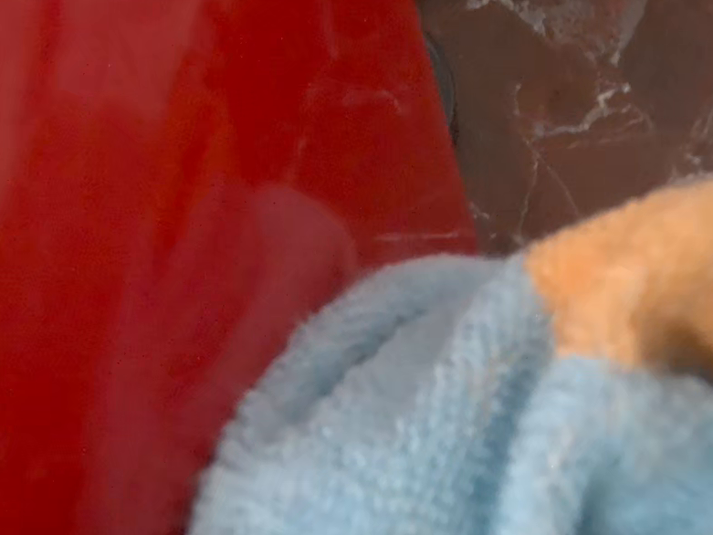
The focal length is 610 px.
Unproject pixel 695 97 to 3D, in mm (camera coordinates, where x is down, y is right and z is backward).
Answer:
(-50, 110, -206)

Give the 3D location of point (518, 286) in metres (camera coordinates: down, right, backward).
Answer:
(0.002, 0.016, -0.062)

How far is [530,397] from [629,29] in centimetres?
19.1

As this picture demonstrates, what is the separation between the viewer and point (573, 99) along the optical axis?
8.42 inches

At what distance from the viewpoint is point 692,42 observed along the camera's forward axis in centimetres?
21.0

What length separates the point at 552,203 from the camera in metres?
0.208

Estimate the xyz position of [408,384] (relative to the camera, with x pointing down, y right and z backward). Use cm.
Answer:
(1.2, 0.5, -6.2)

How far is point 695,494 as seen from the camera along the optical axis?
2.26 inches

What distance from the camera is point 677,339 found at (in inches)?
2.35

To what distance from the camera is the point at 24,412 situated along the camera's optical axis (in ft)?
0.179

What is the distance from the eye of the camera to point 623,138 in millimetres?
208

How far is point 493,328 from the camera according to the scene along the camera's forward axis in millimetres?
61

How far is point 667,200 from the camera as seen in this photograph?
0.063 m

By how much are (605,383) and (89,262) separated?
5.0cm

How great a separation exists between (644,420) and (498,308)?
1.7cm
